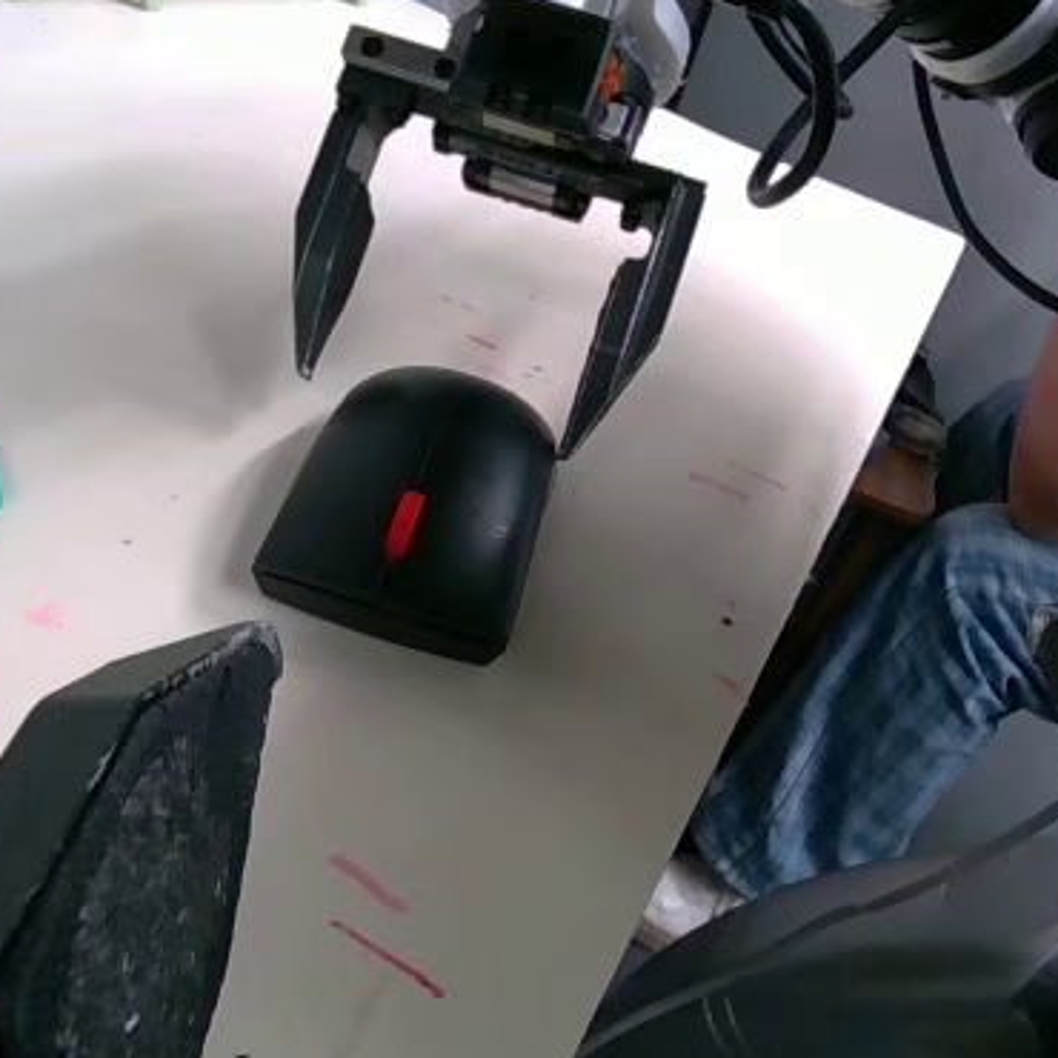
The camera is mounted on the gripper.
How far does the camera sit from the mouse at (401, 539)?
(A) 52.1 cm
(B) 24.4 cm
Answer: (B)
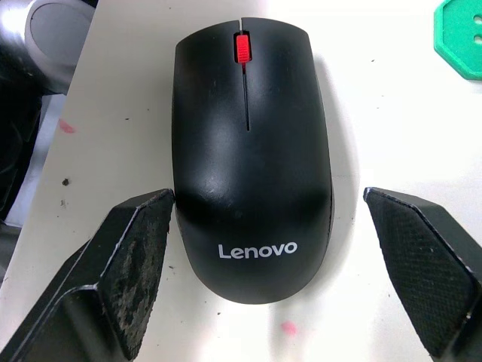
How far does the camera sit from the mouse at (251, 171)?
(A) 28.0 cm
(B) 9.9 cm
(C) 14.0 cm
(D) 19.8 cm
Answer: (B)
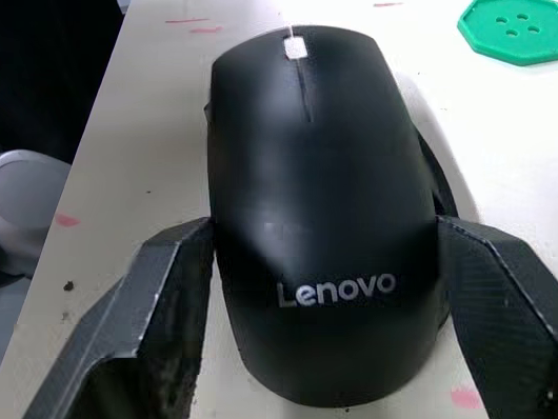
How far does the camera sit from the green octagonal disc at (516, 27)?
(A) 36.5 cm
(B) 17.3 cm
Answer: (B)
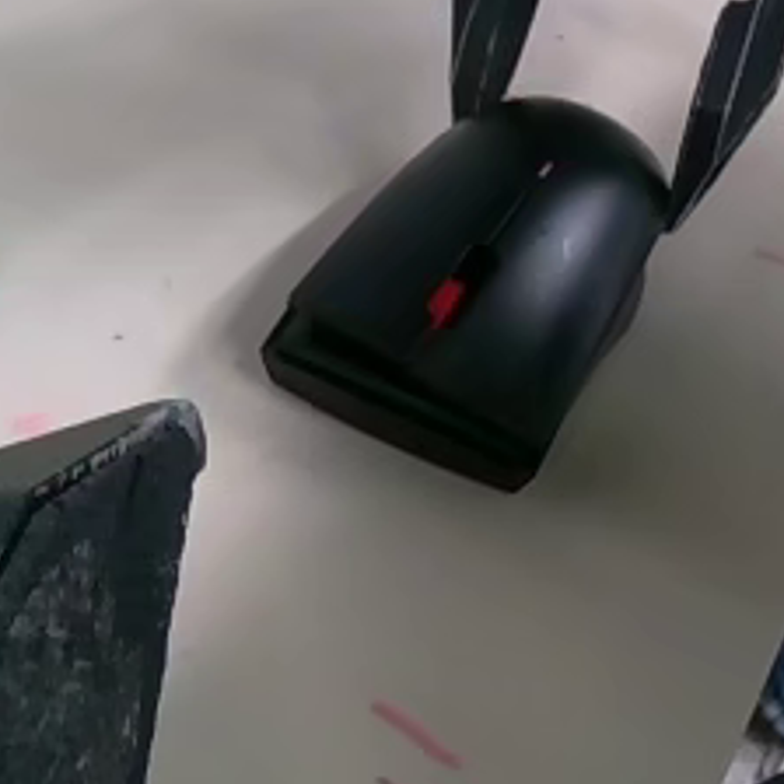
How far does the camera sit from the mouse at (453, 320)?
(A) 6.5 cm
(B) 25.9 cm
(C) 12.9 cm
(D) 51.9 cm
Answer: (B)
